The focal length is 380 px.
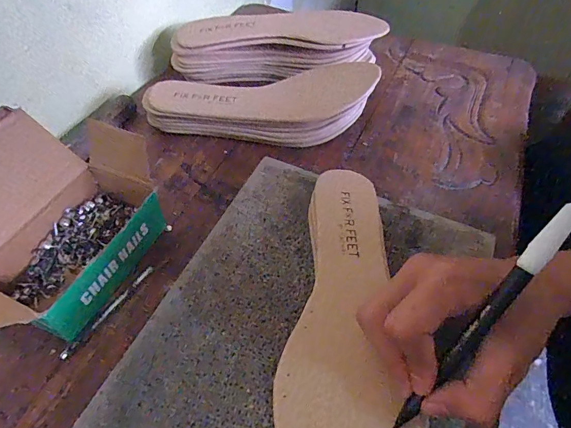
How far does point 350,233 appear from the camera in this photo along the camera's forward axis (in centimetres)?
29.7

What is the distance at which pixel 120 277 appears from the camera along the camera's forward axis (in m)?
0.292

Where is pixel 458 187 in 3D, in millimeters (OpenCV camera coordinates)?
(174, -27, 382)

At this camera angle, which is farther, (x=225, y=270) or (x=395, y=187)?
(x=395, y=187)

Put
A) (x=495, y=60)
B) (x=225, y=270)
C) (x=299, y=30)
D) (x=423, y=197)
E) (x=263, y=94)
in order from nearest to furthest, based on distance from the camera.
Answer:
(x=225, y=270)
(x=423, y=197)
(x=263, y=94)
(x=299, y=30)
(x=495, y=60)

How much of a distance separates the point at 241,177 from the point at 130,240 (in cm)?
12.8

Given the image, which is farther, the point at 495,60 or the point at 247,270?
the point at 495,60

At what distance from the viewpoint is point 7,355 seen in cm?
27.0

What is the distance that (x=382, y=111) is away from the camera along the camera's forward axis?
451mm

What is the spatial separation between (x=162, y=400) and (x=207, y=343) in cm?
4.3

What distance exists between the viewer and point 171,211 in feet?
1.161

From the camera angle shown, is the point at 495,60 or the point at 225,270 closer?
the point at 225,270

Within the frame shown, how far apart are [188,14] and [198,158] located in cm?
26.0

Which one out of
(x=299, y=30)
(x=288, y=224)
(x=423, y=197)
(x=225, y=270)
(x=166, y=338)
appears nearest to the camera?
(x=166, y=338)

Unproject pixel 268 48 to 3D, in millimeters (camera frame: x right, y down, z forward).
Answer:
(-20, -194, 441)

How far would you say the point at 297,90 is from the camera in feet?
1.324

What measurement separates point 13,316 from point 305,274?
7.65 inches

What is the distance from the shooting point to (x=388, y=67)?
0.518m

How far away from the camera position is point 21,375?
263mm

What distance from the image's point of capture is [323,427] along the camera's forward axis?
217mm

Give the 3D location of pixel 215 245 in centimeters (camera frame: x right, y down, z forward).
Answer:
(-5.7, 2.5, 31.1)

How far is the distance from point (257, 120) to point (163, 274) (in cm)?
17.9

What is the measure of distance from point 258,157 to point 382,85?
203 mm
